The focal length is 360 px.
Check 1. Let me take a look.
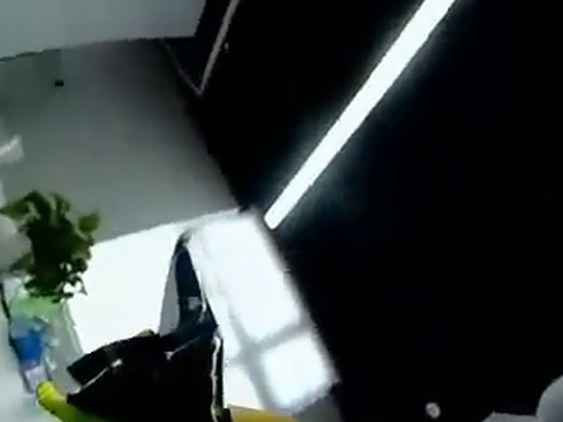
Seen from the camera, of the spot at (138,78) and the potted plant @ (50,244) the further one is the spot at (138,78).
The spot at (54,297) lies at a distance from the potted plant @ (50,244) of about 0.19 m.
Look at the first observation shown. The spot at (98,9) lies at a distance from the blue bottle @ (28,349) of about 2.70 m.
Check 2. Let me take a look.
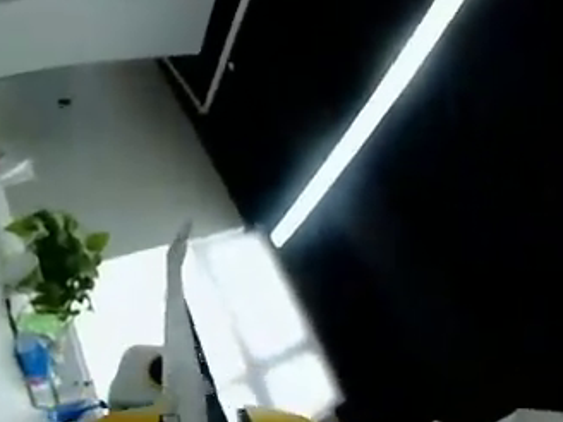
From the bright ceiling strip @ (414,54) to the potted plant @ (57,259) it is 1.76 m.
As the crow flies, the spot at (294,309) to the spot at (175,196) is 1.42 m.
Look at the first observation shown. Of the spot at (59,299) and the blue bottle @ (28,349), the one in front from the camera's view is the blue bottle @ (28,349).
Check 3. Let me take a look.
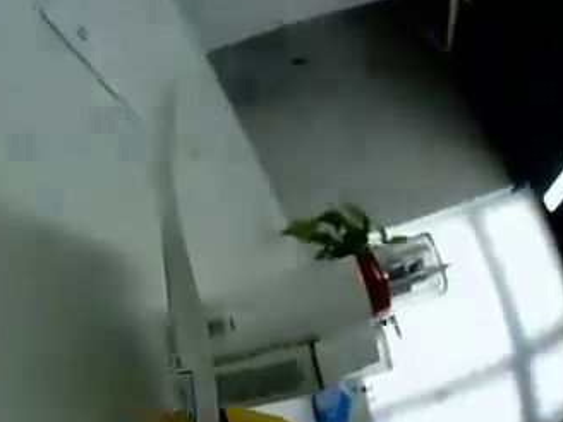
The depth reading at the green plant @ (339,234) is 0.97 m.
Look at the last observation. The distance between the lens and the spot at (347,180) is 2.66 m.
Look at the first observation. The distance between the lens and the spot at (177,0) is 2.71 m.
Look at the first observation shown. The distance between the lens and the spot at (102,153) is 2.81 m.
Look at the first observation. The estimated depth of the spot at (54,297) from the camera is 0.99 m.
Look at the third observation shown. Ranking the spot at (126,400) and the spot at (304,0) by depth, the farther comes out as the spot at (304,0).
